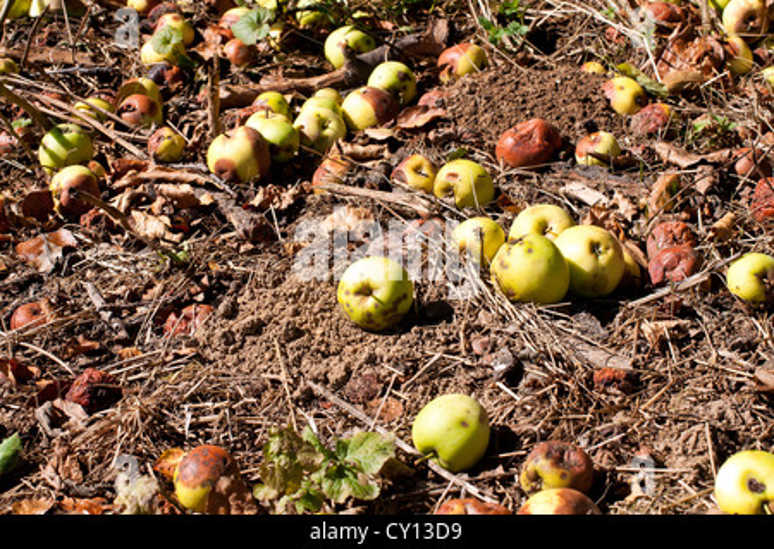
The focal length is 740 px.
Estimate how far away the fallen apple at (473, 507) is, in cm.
252.5
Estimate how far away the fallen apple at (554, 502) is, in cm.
248.6
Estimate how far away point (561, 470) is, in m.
2.674
